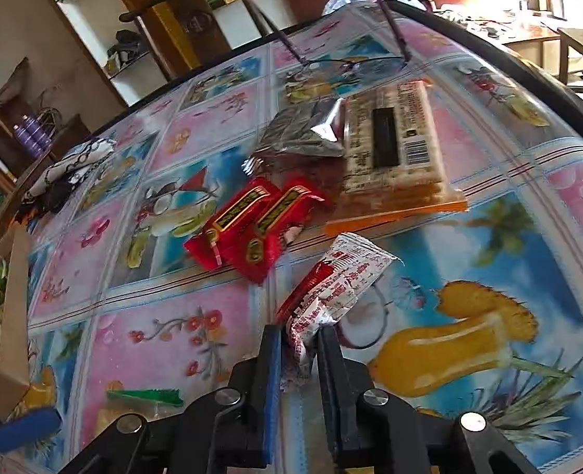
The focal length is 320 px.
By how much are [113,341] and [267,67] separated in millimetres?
379

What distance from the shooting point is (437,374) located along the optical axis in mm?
107

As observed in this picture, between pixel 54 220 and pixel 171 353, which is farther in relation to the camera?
pixel 54 220

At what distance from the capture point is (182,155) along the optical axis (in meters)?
0.312

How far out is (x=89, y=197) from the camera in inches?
14.63

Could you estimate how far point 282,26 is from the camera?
1321 millimetres

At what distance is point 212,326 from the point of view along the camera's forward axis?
0.165 m

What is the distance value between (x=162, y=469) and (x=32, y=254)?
18.32 inches

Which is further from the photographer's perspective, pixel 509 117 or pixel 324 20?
pixel 324 20

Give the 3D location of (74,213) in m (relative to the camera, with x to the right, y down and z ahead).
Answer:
(-0.297, -0.036, 0.367)

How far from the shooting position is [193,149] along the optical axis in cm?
30.9

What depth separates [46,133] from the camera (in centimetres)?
122.6

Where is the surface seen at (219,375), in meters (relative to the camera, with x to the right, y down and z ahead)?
(-0.035, 0.068, 0.144)

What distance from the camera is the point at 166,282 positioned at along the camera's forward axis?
0.200 m

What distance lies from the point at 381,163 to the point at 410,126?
0.116 ft

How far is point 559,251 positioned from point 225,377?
0.559ft

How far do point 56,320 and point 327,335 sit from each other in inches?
10.42

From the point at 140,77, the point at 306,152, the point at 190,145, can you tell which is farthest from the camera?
the point at 140,77

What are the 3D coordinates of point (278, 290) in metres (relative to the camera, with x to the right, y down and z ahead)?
(-0.007, 0.027, 0.163)

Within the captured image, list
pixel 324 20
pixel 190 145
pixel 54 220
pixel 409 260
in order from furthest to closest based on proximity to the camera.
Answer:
pixel 324 20, pixel 54 220, pixel 190 145, pixel 409 260

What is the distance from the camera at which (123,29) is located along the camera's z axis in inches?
44.83

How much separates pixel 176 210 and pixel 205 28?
0.957 m
